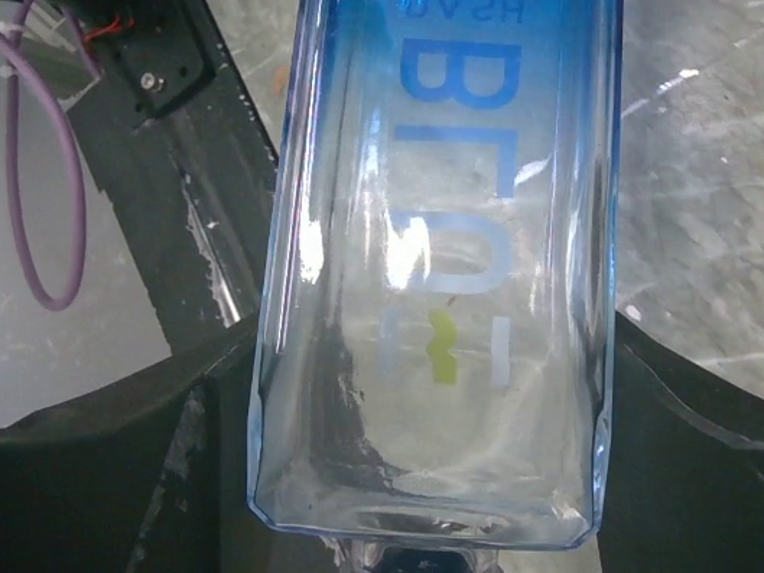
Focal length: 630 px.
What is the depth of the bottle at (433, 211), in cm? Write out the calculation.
Actual size ~ 5.9 cm
Opposite edges: (276, 207), (613, 216)
Size in pixels = sqrt((613 - 276)**2 + (216 - 207)**2) = 337 px
Distance from the camera = focal length * actual size / size in pixels = 630 * 5.9 / 337 = 11.0 cm
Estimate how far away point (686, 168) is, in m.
0.29
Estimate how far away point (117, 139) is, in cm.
40.5
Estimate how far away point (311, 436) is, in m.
0.10
